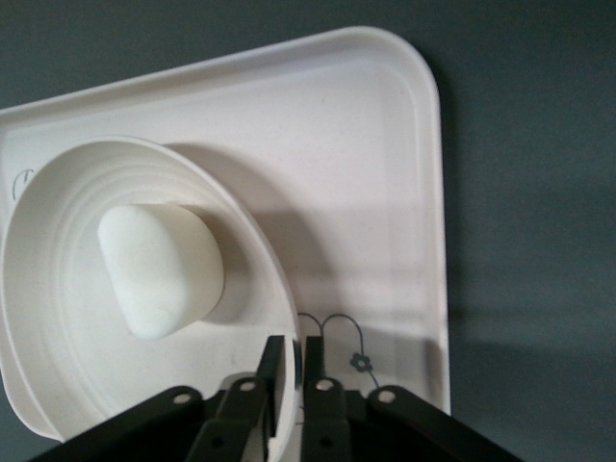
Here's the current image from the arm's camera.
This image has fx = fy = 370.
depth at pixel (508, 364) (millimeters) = 153
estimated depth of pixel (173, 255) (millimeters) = 153
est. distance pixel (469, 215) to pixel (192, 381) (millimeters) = 164
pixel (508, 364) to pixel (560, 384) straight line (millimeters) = 19
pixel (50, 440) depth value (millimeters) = 271
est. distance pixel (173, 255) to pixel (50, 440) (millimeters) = 229
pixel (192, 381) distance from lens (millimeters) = 202
